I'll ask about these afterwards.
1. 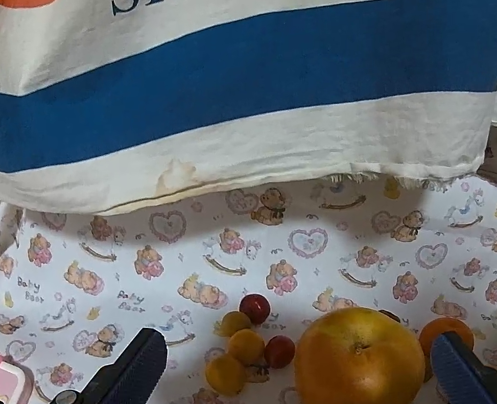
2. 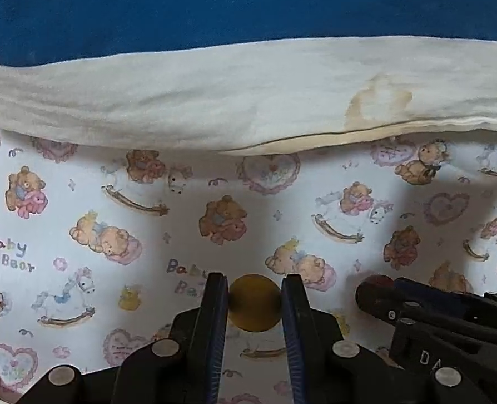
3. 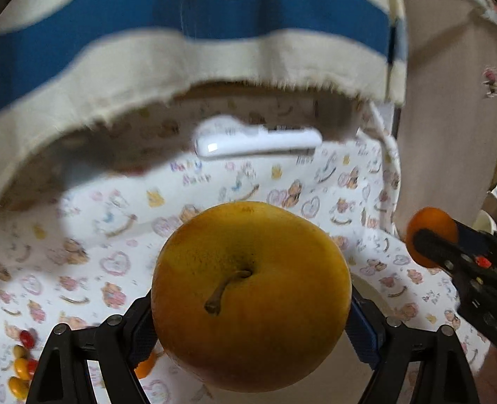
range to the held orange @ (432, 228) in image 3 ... 11.0 cm
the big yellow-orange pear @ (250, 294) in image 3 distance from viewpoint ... 6.4 cm
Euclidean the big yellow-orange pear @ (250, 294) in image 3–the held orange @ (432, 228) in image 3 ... 13.8 cm
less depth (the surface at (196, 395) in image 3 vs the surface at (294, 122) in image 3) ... the surface at (196, 395) in image 3
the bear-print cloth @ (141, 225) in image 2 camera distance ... 21.0 cm
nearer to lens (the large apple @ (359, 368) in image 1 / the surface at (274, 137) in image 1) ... the large apple @ (359, 368) in image 1
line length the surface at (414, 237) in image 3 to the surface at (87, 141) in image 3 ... 28.6 cm
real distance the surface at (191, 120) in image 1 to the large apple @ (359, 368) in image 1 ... 17.8 cm
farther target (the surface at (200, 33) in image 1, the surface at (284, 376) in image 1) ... the surface at (284, 376) in image 1
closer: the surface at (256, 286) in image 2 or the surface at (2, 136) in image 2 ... the surface at (256, 286) in image 2
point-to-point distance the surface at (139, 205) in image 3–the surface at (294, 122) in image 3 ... 27.4 cm
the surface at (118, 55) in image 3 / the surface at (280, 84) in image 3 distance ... 14.0 cm
